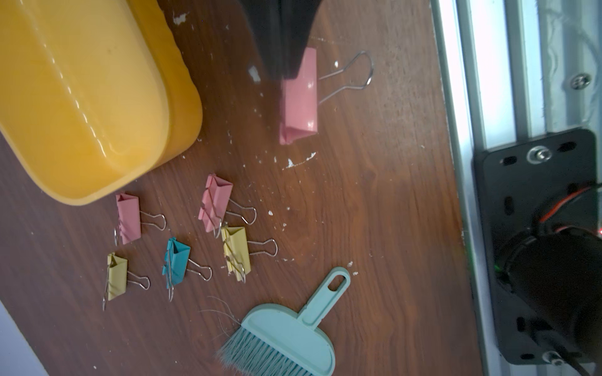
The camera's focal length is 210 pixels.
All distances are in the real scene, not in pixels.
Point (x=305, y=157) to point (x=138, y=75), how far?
19.0cm
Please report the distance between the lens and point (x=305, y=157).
21.2cm
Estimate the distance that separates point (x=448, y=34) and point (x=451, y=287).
22.4cm
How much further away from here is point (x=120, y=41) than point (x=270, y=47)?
14.0cm
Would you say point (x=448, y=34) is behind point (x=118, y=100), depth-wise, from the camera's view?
no
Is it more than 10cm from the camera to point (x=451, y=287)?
yes
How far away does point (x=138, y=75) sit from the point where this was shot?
21.9cm
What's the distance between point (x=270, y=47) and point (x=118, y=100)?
24.8cm
